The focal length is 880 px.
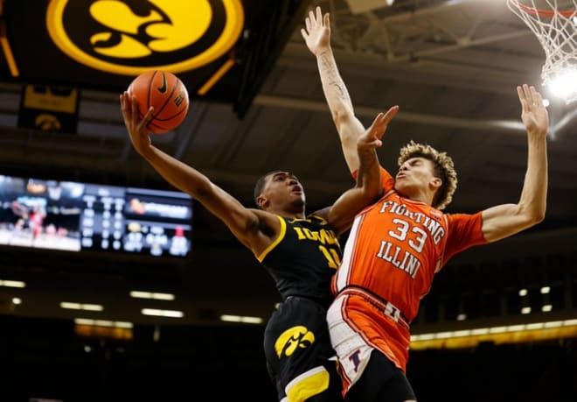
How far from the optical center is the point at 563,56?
20.7 feet

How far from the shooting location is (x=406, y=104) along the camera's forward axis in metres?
13.3

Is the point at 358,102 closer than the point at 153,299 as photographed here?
Yes

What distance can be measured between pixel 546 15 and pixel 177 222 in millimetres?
6525

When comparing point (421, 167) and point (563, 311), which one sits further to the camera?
point (563, 311)

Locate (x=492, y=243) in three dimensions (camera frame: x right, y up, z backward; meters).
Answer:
(4.07, -0.86, -17.53)

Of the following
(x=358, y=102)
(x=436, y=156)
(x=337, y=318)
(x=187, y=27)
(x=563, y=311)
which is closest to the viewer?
(x=337, y=318)

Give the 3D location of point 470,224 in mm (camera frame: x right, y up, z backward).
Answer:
(910, -118, -4383)

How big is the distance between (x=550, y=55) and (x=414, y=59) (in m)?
5.25

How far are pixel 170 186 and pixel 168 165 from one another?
8.86m

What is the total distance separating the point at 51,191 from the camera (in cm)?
1152

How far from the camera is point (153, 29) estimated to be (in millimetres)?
7621

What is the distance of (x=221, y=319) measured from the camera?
59.2 feet

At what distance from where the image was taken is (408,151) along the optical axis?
184 inches

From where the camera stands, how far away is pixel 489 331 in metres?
16.8

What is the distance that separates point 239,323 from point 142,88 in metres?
14.1

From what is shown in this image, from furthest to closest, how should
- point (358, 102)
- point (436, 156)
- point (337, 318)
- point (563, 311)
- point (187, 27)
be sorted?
1. point (563, 311)
2. point (358, 102)
3. point (187, 27)
4. point (436, 156)
5. point (337, 318)

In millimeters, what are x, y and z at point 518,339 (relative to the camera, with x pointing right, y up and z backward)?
(4316, -2588, -16453)

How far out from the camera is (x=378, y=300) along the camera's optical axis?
12.8 ft

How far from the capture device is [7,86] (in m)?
13.0

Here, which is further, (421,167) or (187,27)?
(187,27)

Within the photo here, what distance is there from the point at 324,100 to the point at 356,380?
928 centimetres

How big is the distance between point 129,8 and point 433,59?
17.5 feet
